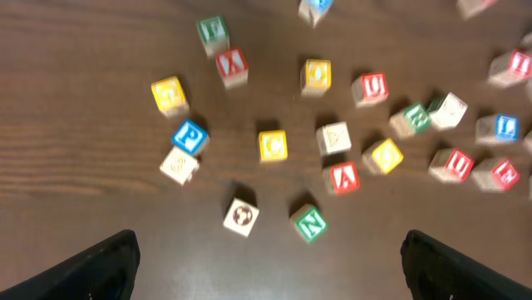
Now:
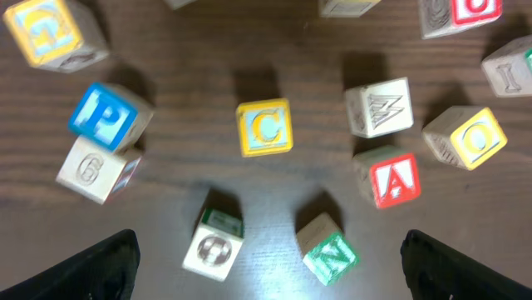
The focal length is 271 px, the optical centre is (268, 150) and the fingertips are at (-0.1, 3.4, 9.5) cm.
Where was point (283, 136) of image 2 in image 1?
[282, 151]
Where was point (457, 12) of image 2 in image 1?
[366, 92]
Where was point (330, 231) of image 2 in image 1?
[309, 207]
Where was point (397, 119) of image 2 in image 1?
[342, 142]
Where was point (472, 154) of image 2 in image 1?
[385, 164]
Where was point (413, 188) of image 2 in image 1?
[355, 182]
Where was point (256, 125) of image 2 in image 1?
[268, 144]
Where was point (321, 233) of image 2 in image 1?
[304, 210]
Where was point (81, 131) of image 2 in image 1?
[177, 142]
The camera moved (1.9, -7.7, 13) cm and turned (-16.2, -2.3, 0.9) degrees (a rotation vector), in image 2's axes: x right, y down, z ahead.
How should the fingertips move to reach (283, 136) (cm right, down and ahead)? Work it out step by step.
In image 1: (282, 151)
Lens distortion: small
Corrected for the turn = (282, 151) rotated by (16.2, 2.3, -0.9) degrees = (293, 72)
Parallax in y = 72 − 136 = -64 px
Pixels from centre = 72 − 150 = -78 px
Depth = (focal length × move down − pixels from centre × move ahead) / parallax = (271 × (-7.7) − (-78) × 13) / (-64) = (-2086.7 − (-1014)) / (-64) = -1072.7 / (-64) = 16.8 cm
Right of the camera = (x − centre x) × depth / focal length = (283 − 268) × 16.8 / 271 = 0.9 cm
Down from the camera = (y − centre y) × depth / focal length = (136 − 150) × 16.8 / 271 = -0.9 cm
Offset = (right, down, depth) − fingertips = (0.9, -0.9, 16.8) − (-0.1, 3.4, 9.5) = (1.0, -4.3, 7.3) cm
Between the fingers? no
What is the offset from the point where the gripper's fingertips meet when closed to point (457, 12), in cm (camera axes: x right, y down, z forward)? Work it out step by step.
In image 1: (366, 92)
Lens distortion: small
Corrected for the turn = (366, 92) rotated by (16.2, 2.3, -0.9) degrees = (389, 0)
Parallax in x = 389 − 457 = -68 px
Pixels from centre = 389 − 268 = 121 px
Depth = (focal length × move right − pixels from centre × move ahead) / parallax = (271 × 1.9 − 121 × 13) / (-68) = (514.9 − 1573) / (-68) = -1058.1 / (-68) = 15.6 cm
Right of the camera ≈ 11.1 cm
Down from the camera ≈ -8.0 cm
Offset = (right, down, depth) − fingertips = (11.1, -8.0, 15.6) − (-0.1, 3.4, 9.5) = (11.2, -11.4, 6.1) cm
Between the fingers? no
